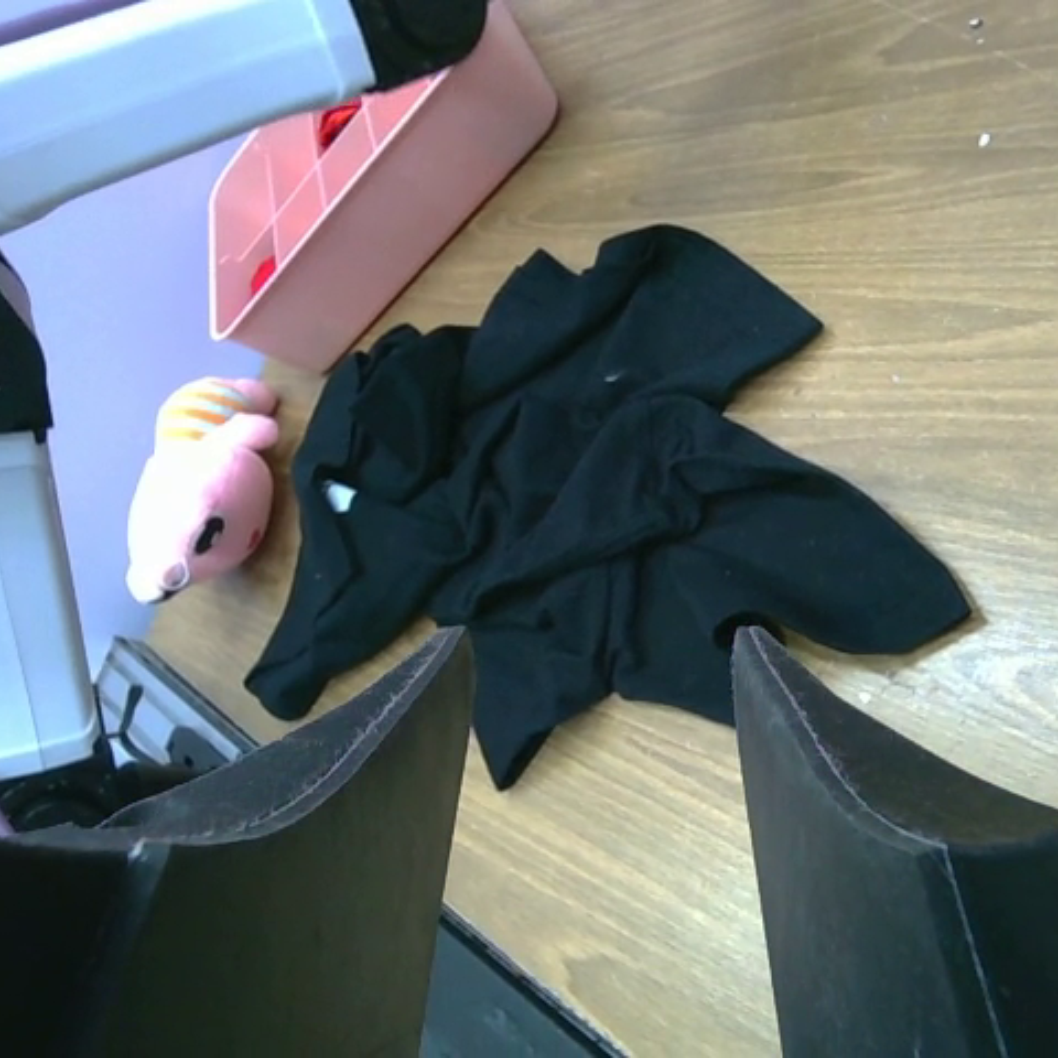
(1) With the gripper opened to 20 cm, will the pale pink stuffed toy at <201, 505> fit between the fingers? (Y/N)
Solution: Y
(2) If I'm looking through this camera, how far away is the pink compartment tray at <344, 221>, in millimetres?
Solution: around 583 mm
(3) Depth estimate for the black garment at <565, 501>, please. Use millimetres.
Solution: around 399 mm
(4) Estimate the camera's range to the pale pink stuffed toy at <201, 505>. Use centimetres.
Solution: around 59.7 cm
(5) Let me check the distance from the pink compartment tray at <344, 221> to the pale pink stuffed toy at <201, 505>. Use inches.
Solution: around 8.6 in
